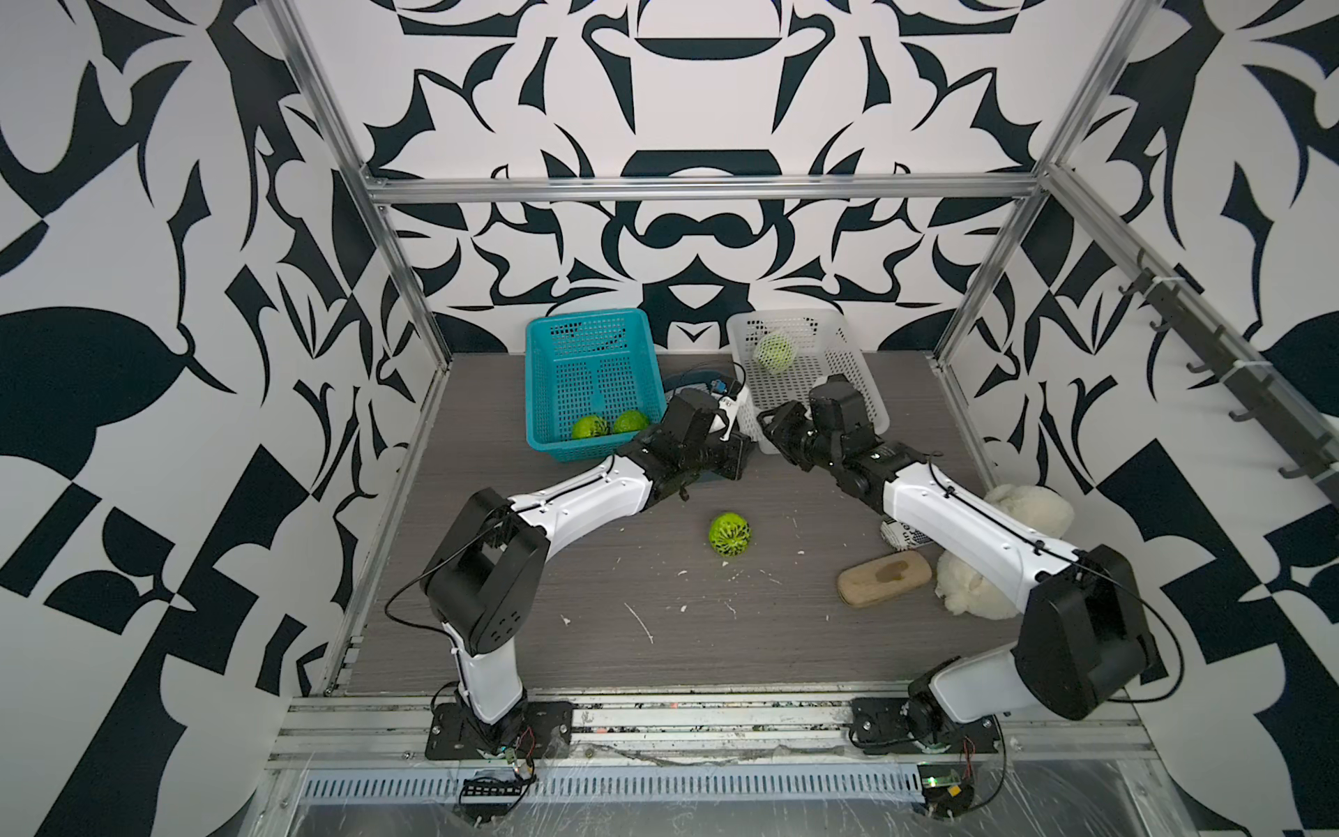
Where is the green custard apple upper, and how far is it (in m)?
(729, 536), 0.880 m
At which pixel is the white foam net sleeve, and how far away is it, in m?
(775, 351), 1.128 m
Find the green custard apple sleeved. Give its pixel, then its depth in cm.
(775, 353), 113.1 cm
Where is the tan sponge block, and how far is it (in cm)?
(860, 583), 86.1 cm
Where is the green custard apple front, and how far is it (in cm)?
(588, 427), 101.2 cm
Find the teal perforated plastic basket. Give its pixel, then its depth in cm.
(579, 365), 120.1 cm
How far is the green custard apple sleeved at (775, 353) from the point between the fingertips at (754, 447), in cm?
33.0
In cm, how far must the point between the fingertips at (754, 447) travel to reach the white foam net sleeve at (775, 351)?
32.9
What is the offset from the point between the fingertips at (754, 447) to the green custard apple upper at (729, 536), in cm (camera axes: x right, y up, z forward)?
-3.9, -14.8, 1.1
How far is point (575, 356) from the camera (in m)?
1.21
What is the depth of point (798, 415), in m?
0.77
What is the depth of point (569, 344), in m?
1.19
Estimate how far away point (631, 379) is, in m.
1.18
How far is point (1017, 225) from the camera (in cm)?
99.2
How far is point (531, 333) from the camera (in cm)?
113.1
